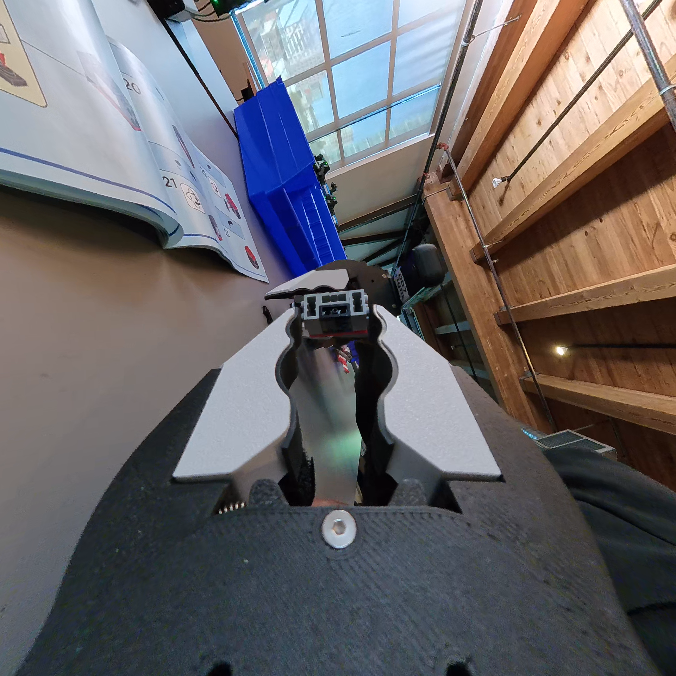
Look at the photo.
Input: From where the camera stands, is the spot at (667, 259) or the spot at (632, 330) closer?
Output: the spot at (667, 259)
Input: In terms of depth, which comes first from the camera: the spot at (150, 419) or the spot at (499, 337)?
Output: the spot at (150, 419)
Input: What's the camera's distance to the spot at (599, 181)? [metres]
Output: 2.70 m
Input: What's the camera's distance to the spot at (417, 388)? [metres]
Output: 0.08 m
